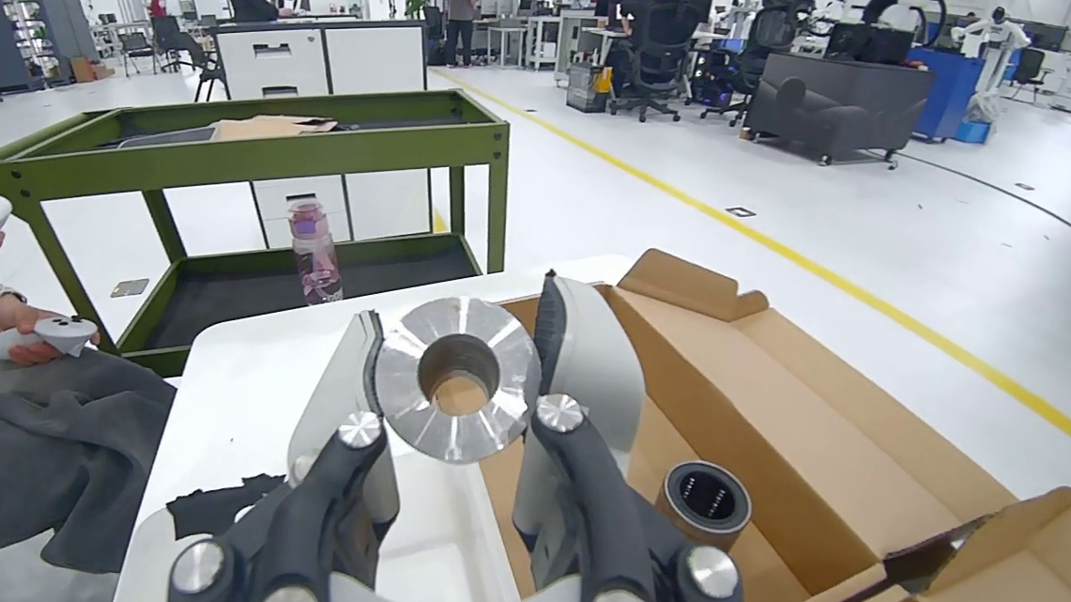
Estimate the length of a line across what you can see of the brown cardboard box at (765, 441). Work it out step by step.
Physical span ≈ 32.6 cm
Endpoints: (623, 280), (889, 582)
Span in the image = √((889 − 623)² + (582 − 280)²) = 402 px
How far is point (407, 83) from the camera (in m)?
1.72
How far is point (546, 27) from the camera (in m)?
5.86
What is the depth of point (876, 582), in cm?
23.1
